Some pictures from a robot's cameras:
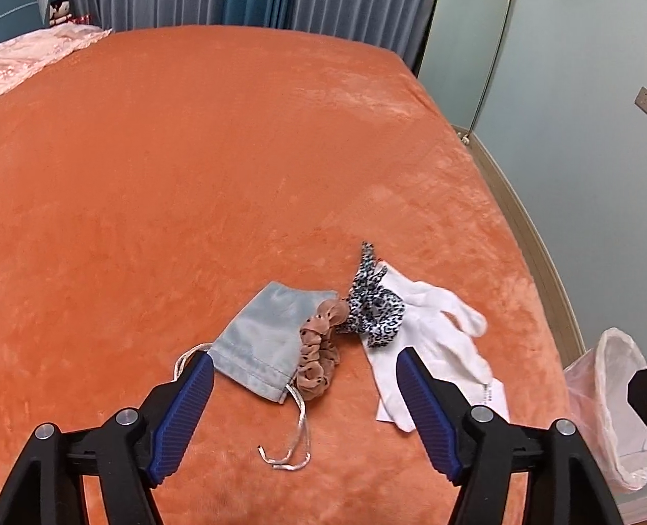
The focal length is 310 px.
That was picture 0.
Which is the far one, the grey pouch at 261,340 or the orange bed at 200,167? the orange bed
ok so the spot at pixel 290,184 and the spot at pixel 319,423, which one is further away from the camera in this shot the spot at pixel 290,184
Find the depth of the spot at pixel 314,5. about 133.5 centimetres
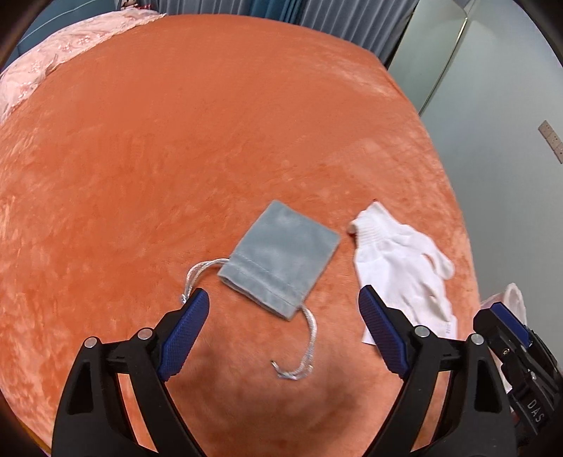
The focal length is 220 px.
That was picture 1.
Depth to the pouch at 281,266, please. about 17.1 centimetres
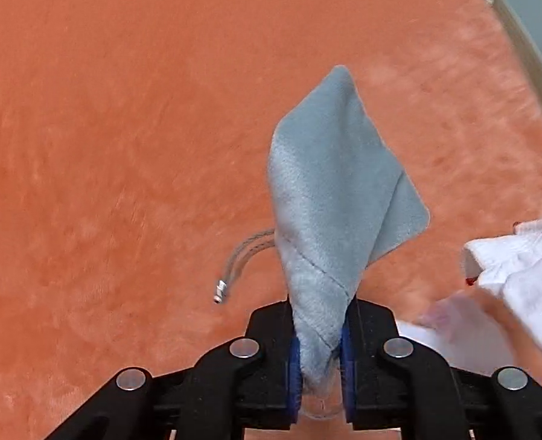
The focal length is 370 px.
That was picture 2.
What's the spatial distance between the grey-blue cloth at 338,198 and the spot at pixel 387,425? about 6.0 centimetres
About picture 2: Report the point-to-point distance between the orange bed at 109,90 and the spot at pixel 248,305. about 20.5 centimetres
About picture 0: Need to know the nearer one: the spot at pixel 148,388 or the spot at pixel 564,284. the spot at pixel 148,388
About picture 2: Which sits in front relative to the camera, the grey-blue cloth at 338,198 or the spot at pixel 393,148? the grey-blue cloth at 338,198
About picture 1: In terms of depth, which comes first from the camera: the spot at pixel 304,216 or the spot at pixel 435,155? the spot at pixel 304,216
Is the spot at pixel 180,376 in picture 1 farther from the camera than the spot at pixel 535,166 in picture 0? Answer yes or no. no
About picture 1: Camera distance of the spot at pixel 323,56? about 53.0 centimetres
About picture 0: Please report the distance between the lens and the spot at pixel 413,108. about 65.6 centimetres
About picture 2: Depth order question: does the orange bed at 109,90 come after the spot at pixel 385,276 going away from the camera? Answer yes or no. yes
